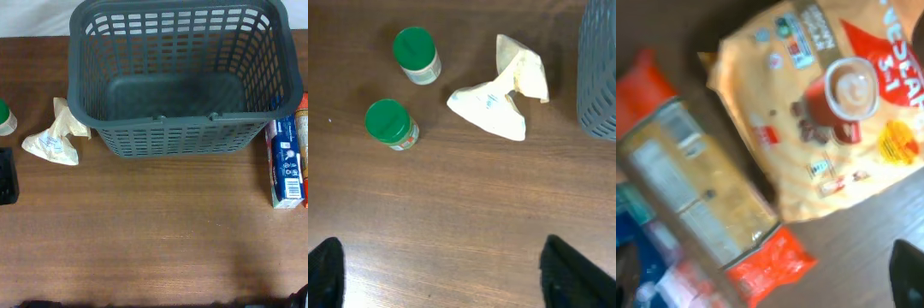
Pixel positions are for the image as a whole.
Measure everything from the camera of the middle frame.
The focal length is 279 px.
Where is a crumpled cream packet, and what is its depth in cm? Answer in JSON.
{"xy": [497, 94], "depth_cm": 43.3}
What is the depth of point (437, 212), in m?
0.471
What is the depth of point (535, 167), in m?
0.466
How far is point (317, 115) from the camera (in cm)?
53.5
